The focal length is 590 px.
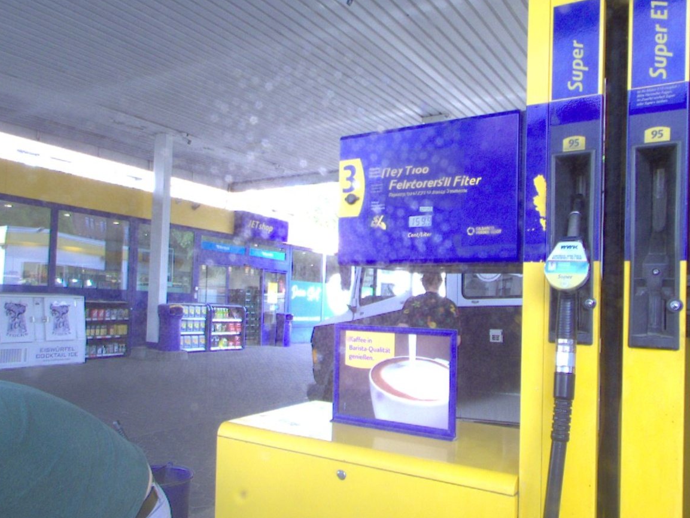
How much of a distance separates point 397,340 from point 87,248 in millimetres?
14010

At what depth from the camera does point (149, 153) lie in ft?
46.8

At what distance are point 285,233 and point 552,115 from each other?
15787mm

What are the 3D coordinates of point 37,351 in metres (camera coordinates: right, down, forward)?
(-5.28, 1.52, 9.88)

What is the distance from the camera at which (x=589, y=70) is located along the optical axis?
1.18 m

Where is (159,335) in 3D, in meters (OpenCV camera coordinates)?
(-3.91, 1.54, 12.19)

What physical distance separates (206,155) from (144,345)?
4.62m

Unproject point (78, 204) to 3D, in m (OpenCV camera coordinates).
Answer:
(-5.29, -1.03, 11.53)

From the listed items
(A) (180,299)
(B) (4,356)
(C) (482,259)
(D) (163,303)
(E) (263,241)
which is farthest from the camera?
(E) (263,241)

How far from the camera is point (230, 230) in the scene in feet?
50.0

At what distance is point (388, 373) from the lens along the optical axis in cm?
562

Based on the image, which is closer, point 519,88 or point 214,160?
point 519,88

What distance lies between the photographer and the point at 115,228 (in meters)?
14.8

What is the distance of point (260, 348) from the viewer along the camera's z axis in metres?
15.4

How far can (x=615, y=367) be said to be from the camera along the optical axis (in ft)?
15.8

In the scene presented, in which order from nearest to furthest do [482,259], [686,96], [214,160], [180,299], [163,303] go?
1. [686,96]
2. [482,259]
3. [163,303]
4. [180,299]
5. [214,160]

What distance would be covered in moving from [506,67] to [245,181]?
16.5 metres

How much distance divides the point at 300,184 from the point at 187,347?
5515mm

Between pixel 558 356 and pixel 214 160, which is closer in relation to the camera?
pixel 558 356

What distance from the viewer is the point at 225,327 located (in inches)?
575

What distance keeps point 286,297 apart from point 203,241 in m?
3.67

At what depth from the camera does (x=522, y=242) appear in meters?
1.21

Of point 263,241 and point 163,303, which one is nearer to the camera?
point 163,303
